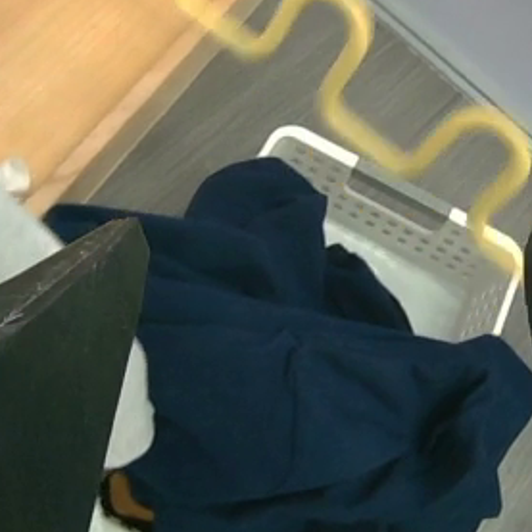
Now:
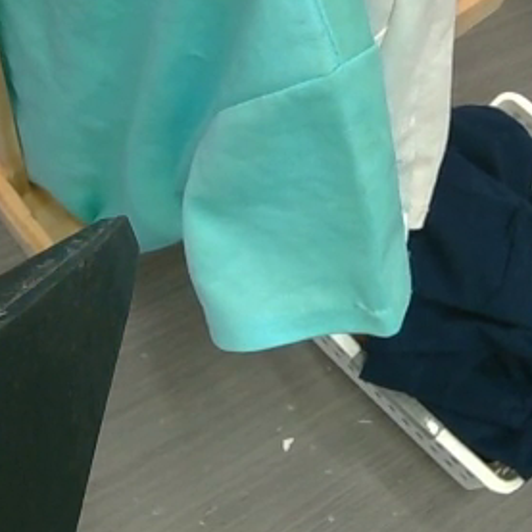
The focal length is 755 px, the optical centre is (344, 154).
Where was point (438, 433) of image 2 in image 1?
out of view
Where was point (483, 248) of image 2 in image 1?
[255, 424]
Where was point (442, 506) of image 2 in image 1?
out of view
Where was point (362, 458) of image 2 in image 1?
out of view
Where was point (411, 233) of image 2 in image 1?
[153, 438]
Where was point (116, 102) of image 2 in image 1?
out of view
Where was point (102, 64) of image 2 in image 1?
out of view
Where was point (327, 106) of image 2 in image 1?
out of view
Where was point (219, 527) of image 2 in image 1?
out of view
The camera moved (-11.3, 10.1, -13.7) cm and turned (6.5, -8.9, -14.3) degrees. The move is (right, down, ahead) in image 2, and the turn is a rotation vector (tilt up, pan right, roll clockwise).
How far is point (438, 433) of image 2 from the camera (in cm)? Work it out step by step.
Match in image 1: out of view, so can't triangulate
Depth ≈ 52.5 cm
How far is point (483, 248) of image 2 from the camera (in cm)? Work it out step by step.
Match in image 1: (255, 424)
Lens distortion: small
Without the rotation = (255, 424) rotated by (-6.5, 8.9, 14.3) degrees = (293, 503)
Disparity in y = 503 - 248 = 255 px
Pixels from centre = 503 - 154 = 349 px
Depth = (focal length * move down - pixels from centre * move ahead) / disparity = (755 * 10.1 - 349 * (-13.7)) / 255 = (7625.5 - (-4781.3)) / 255 = 12406.8 / 255 = 48.7 cm
